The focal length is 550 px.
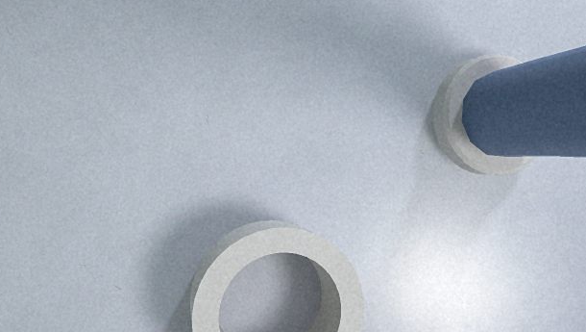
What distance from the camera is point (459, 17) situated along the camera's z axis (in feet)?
1.359

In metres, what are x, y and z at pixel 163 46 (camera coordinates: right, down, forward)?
(-0.084, -0.078, 0.370)

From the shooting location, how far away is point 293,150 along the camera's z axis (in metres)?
0.388

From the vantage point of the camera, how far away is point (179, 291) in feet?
1.219

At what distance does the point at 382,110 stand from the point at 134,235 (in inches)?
7.58

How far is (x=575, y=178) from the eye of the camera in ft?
1.427

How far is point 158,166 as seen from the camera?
0.369 m

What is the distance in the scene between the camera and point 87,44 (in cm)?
36.1

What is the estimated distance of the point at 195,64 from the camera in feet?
1.229

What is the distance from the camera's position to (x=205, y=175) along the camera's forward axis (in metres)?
0.375

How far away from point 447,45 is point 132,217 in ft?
0.845

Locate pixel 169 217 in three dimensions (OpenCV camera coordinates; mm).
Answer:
(-81, 34, 370)

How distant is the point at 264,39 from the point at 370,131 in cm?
9.9

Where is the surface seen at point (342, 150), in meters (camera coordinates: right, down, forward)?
(0.036, -0.011, 0.395)

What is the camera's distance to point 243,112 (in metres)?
0.381
